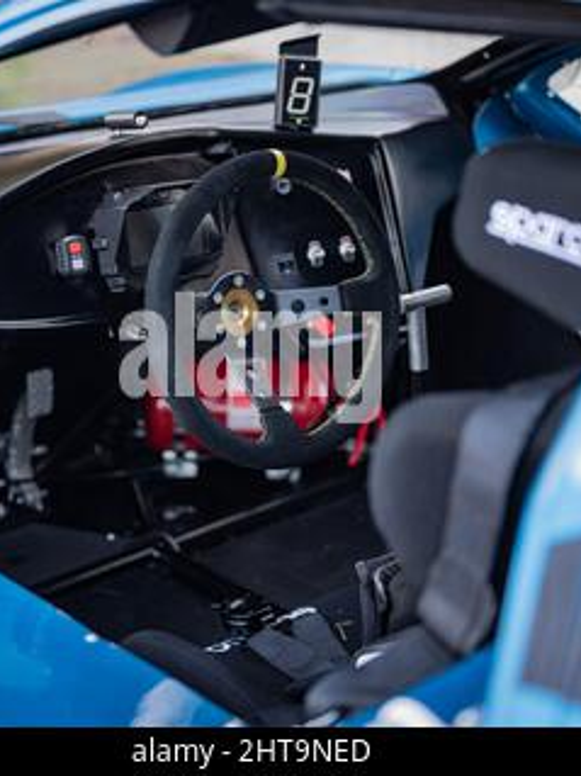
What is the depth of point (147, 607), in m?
3.035
